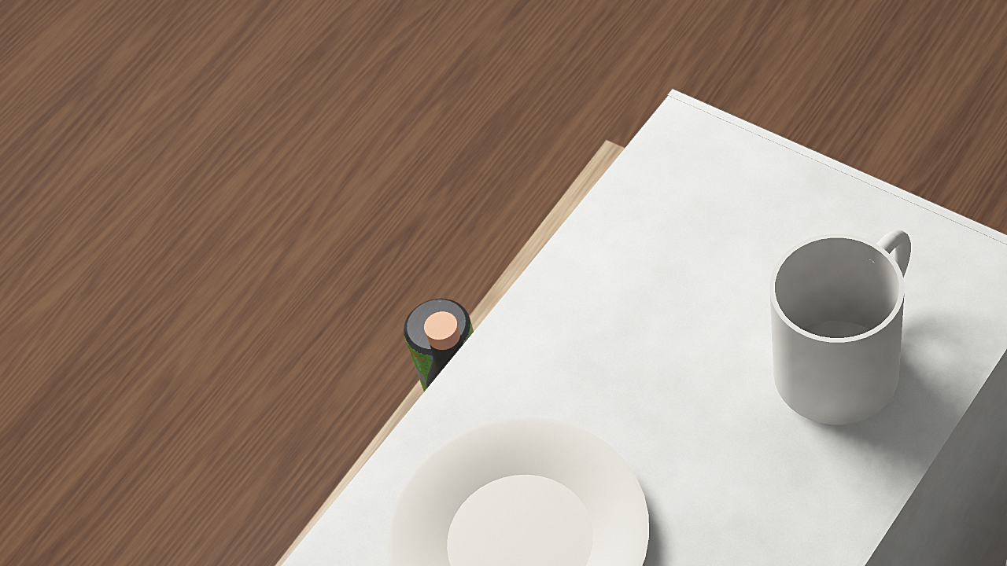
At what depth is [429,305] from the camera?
1.74 meters

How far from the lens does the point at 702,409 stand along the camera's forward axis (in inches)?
43.97

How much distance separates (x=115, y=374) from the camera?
9.022ft

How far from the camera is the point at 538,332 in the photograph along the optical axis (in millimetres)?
1169

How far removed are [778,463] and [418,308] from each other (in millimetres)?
702

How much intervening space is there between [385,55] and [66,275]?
0.66 m

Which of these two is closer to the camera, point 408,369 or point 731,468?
point 731,468

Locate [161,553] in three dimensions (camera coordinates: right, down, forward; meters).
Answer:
(-0.492, 0.389, 2.555)

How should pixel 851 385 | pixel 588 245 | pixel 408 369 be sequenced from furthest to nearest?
pixel 408 369
pixel 588 245
pixel 851 385

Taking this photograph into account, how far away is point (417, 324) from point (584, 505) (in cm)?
66.2

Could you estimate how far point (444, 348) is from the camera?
1593mm

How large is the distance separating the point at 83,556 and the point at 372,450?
938 mm

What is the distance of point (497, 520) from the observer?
1.09m

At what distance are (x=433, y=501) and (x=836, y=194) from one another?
1.139ft

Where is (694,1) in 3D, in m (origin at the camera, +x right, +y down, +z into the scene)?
(0.325, -0.480, 3.022)

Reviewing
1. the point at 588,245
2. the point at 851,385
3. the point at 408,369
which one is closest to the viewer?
the point at 851,385

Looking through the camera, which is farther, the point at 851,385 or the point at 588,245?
the point at 588,245

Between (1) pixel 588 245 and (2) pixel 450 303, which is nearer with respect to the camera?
(1) pixel 588 245

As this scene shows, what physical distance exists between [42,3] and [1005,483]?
2386 millimetres

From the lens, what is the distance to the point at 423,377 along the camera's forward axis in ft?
5.77

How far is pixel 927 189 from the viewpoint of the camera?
8.942 ft

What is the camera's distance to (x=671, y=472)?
3.591ft

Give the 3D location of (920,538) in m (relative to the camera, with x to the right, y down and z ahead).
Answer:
(0.269, 0.165, 1.144)
